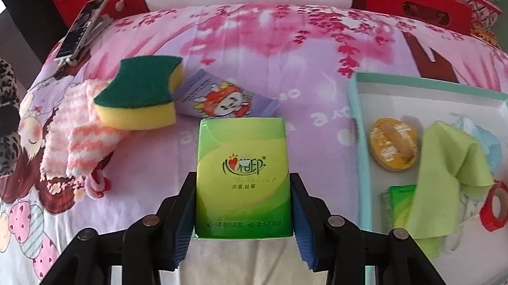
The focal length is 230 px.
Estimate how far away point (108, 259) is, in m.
0.06
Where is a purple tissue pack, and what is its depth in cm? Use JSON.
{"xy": [226, 100], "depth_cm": 20.4}
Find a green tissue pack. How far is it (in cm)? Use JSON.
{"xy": [242, 175], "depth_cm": 10.4}
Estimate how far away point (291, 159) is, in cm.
18.6
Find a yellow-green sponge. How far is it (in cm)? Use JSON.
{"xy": [139, 97], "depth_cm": 17.5}
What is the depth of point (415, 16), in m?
0.34
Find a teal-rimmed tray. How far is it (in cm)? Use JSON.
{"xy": [360, 153], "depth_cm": 16.7}
